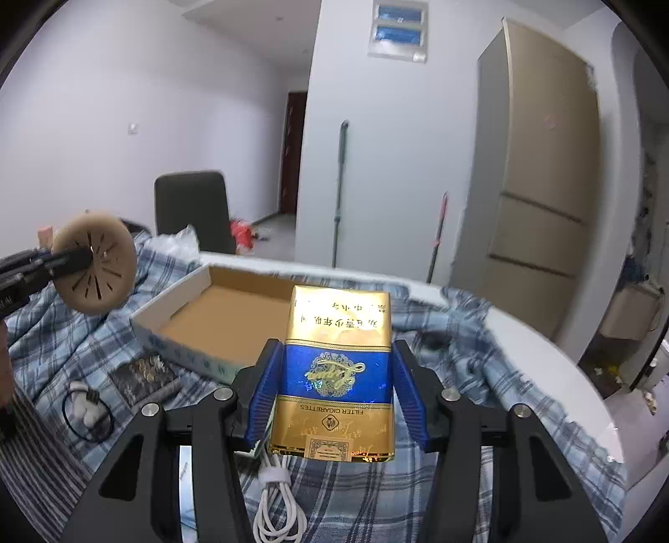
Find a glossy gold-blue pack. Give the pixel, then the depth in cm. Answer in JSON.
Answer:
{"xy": [337, 372], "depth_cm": 10.9}

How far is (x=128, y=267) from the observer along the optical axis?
0.153 m

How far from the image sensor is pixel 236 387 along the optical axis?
8.2 centimetres

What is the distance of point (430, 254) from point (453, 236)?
17.3 cm

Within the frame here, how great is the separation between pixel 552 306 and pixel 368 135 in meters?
1.266

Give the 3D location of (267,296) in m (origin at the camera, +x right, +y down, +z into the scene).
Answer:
(-0.101, 0.027, 0.389)

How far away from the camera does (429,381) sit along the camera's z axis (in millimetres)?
84

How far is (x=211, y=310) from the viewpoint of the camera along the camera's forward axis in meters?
0.340

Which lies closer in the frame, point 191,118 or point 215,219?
point 215,219

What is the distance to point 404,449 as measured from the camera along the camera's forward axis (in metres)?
0.183

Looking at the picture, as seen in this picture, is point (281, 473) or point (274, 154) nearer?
point (281, 473)

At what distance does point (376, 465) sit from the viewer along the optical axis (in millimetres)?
163

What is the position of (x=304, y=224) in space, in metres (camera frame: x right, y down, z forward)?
(-0.166, -0.320, 1.480)

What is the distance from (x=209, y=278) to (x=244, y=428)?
0.377 metres

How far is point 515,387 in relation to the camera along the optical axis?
0.191 metres

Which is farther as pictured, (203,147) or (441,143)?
(203,147)

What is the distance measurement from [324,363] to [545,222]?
108.3cm

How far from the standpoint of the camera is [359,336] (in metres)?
0.117
